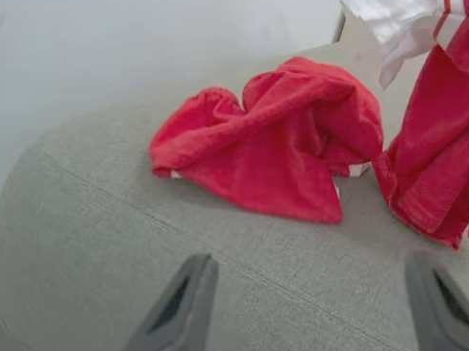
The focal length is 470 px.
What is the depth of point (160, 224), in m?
0.383
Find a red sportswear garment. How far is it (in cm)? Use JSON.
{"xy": [261, 151], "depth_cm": 39.6}
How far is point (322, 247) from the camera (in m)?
0.383
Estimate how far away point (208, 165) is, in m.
0.382
